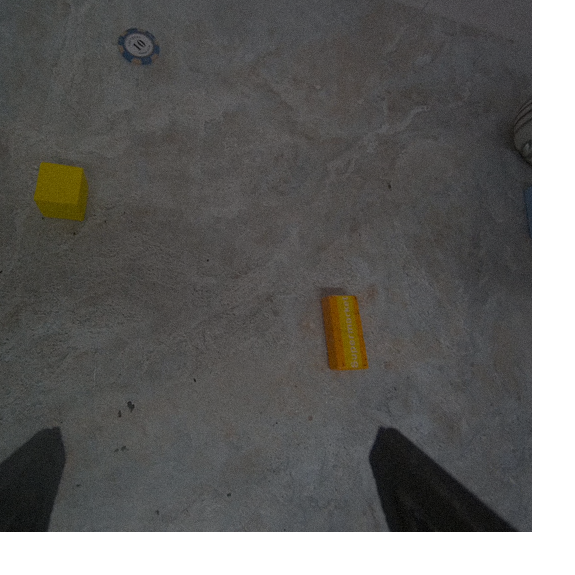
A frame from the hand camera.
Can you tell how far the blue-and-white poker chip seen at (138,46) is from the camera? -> Roughly 33.0 centimeters.
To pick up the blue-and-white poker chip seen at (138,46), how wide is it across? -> Roughly 4.0 centimeters.
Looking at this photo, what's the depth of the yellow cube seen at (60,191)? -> Roughly 24.4 centimeters.
